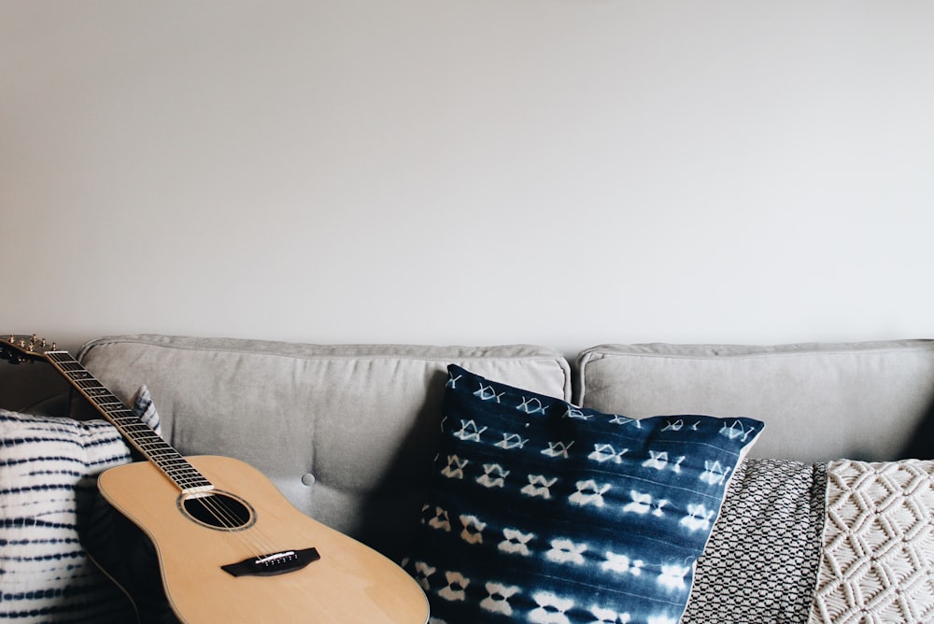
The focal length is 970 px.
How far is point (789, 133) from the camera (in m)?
1.77
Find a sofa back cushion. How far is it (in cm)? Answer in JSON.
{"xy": [318, 414], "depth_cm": 161.4}
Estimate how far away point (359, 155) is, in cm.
182.1
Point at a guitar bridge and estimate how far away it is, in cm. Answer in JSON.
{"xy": [273, 563], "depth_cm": 135.2}
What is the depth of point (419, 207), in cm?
182.6
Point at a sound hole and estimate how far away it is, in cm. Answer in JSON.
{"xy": [218, 510], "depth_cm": 144.6}
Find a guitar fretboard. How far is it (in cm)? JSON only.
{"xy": [130, 424], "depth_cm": 153.5}
